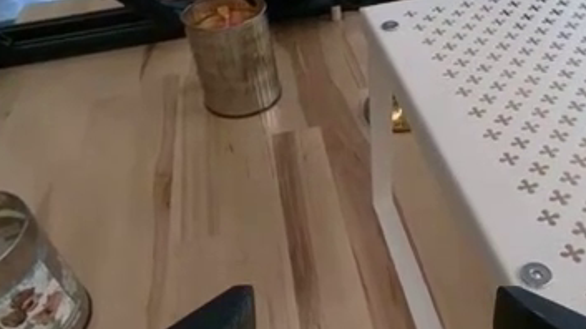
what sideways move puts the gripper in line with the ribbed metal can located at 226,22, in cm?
left by 10.8

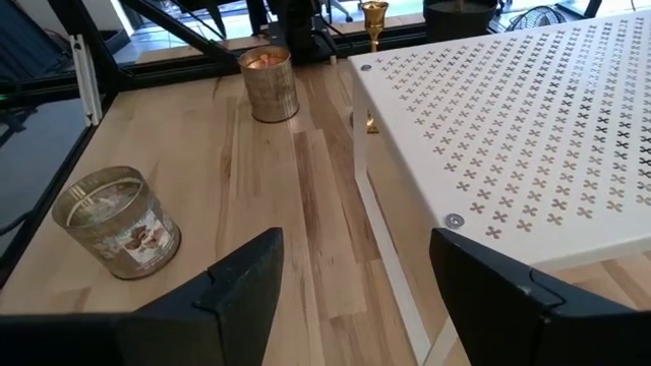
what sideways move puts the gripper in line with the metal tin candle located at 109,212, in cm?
left by 21.8

